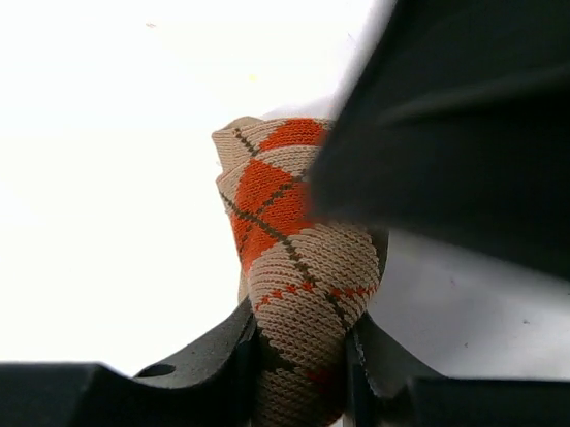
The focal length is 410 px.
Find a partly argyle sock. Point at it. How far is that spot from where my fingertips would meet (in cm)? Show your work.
Where the fingertips would meet: at (309, 298), depth: about 14.9 cm
Partly argyle sock: at (310, 283), depth: about 10.1 cm
Forward = object depth - fingertip depth = 10.1 - 14.9 = -4.8 cm
Right of the fingertips: about 0.2 cm
Down from the fingertips: about -0.9 cm
Straight-line distance = sqrt(forward^2 + right^2 + down^2) = sqrt((-4.8)^2 + 0.2^2 + (-0.9)^2) = 4.9 cm
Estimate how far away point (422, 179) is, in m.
0.078
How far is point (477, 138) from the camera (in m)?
0.068
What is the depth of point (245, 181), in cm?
12.7
